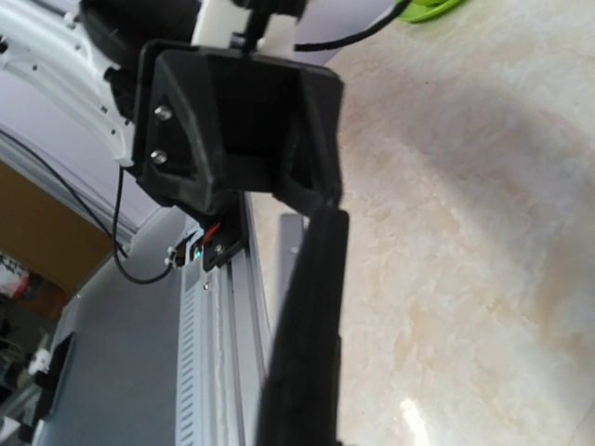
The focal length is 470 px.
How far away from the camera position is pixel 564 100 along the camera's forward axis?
1.078ft

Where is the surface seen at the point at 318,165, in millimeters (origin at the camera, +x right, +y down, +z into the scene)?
(10, -22, 183)

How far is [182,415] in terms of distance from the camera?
0.430 meters

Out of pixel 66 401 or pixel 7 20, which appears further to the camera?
pixel 66 401

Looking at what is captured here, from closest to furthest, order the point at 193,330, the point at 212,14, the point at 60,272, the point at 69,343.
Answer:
the point at 212,14, the point at 193,330, the point at 69,343, the point at 60,272

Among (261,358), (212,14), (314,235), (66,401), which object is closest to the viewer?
(314,235)

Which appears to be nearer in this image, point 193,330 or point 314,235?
point 314,235

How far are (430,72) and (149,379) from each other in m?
0.463

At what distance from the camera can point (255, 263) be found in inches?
19.92

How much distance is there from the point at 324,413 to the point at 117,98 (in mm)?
336

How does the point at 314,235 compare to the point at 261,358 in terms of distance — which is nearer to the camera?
the point at 314,235

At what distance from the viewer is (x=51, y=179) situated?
2.521 feet

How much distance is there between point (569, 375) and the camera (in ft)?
0.724

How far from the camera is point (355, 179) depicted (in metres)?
0.467

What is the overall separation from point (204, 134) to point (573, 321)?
0.216 metres

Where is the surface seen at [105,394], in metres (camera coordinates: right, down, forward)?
(-0.243, 0.222, 0.571)

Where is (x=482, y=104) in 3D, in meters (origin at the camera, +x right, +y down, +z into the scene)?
(0.168, -0.105, 0.396)

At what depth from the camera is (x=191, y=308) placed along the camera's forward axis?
542 mm

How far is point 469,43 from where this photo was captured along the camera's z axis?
465 millimetres

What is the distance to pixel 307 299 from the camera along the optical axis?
0.090 m

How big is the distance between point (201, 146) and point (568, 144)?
0.268 metres

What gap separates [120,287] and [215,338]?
1.170 feet

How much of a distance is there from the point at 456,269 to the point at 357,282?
0.089 meters
